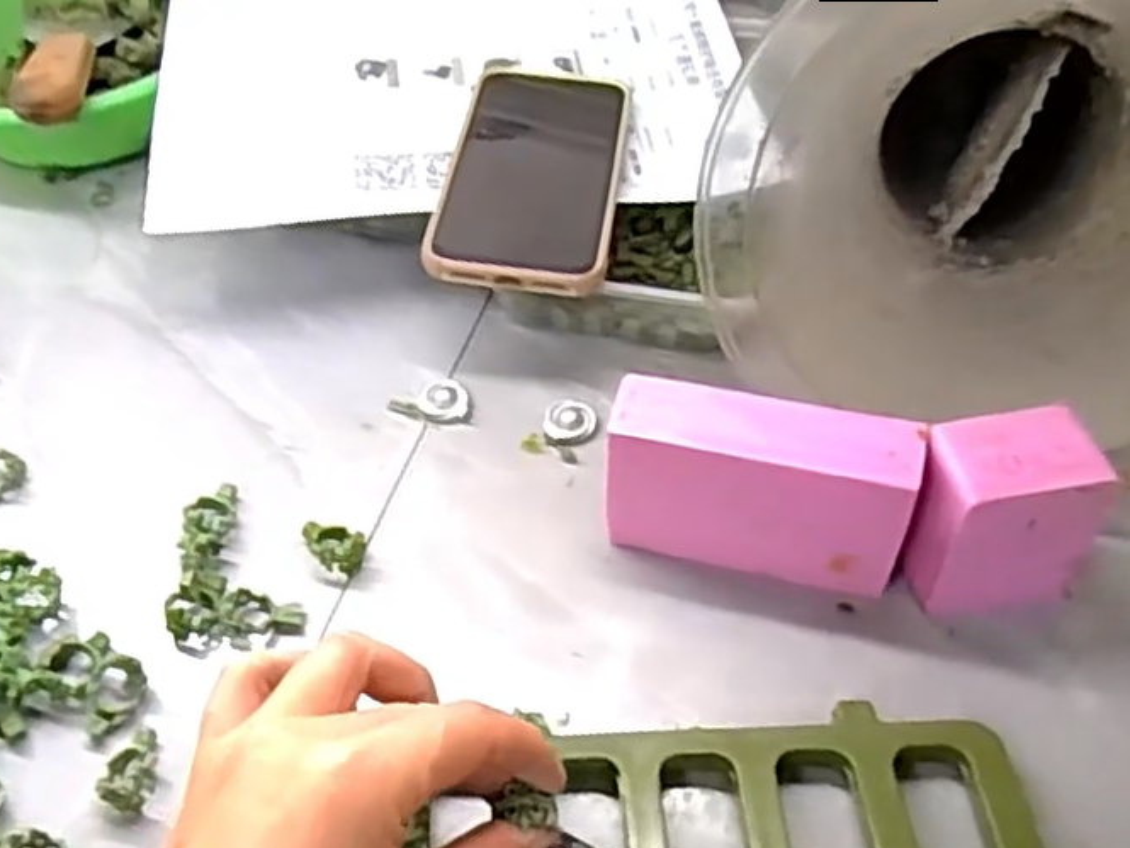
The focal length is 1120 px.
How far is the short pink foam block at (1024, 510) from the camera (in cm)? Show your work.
Edges: (917, 508), (1111, 508)
True size parallel to the image plane ≈ 7.0 cm
Size in the image = 1111 - 917 = 194 px
Distance = focal length * true size / size in the image = 1120 * 7.0 / 194 = 40.4 cm
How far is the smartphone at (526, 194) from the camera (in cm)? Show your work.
Edges: (545, 71), (512, 289)
True size parallel to the image plane ≈ 10.4 cm
Size in the image = sqrt((545 - 512)^2 + (289 - 71)^2) = 220 px
Distance = focal length * true size / size in the image = 1120 * 10.4 / 220 = 52.9 cm
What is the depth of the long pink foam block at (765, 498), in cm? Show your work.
Edges: (604, 458), (914, 512)
True size parallel to the image plane ≈ 11.7 cm
Size in the image = sqrt((914 - 604)^2 + (512 - 458)^2) = 315 px
Distance = focal length * true size / size in the image = 1120 * 11.7 / 315 = 41.6 cm
